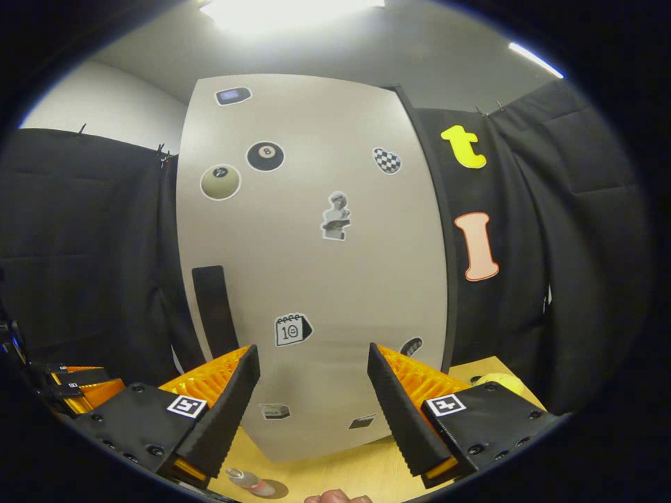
Operator: How far does the spot at pixel column 446, row 302 lie from the point of view of this shot? Measure in cm. Return JSON.
Robot: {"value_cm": 29.9}
Operator: Relative to the camera, is the spot at pixel column 156, row 178 farther off than the spot at pixel column 131, row 323? Return JSON.
Robot: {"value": true}
Operator: What's the depth of the spot at pixel column 467, row 123 in this frame? Measure in cm. Return JSON.
Robot: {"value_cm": 82.4}
